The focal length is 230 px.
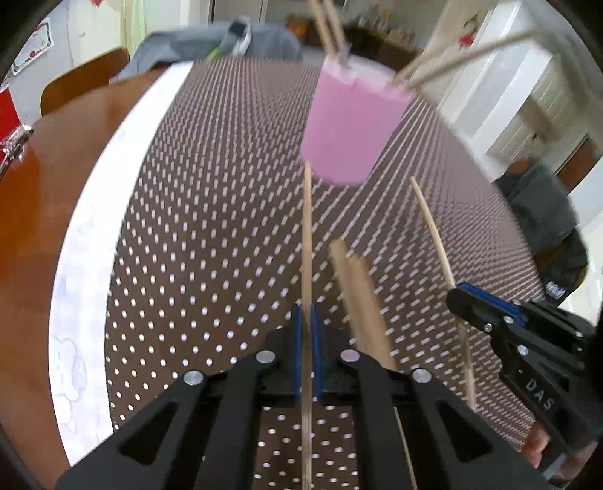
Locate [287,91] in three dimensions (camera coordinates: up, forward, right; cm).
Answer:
(24.7, 29.2, -2.4)

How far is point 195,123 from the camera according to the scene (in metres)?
0.219

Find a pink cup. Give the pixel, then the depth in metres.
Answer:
(350, 124), 0.170 metres

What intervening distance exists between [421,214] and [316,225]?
12.1 centimetres

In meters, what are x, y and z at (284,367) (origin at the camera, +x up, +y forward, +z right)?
(-0.040, 0.073, -0.006)

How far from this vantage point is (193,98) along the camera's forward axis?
0.248 meters

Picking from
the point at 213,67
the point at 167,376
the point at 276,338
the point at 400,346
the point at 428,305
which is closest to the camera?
the point at 276,338

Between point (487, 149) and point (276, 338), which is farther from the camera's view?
point (487, 149)

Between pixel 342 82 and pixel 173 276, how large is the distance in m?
0.194

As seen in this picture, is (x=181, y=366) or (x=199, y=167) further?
(x=199, y=167)

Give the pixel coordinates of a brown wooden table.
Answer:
(34, 226)

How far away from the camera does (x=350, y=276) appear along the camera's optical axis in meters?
0.168

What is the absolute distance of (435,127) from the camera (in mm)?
360

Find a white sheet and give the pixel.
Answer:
(102, 226)

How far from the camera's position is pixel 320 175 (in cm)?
20.9

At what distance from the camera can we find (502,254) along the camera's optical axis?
23.0 cm

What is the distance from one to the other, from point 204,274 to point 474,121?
3.289m

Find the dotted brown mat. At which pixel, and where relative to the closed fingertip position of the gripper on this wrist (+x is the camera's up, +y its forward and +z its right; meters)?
(210, 234), offset (0.048, 0.031, -0.068)

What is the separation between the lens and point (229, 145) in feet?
0.687

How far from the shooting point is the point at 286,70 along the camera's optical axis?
343mm

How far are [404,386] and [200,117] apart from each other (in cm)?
30.9
